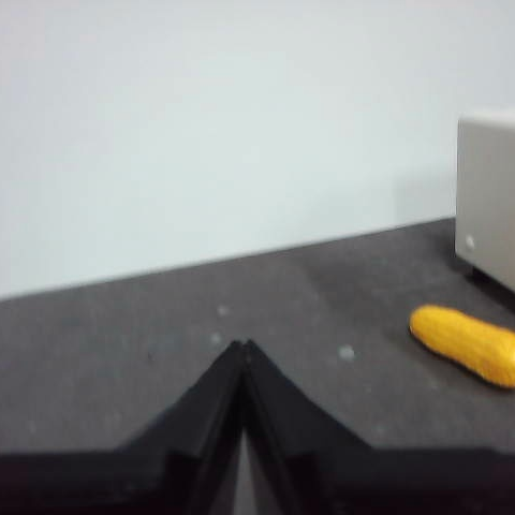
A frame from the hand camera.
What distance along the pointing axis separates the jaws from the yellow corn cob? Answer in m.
0.241
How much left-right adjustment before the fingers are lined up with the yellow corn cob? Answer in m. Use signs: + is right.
+0.208
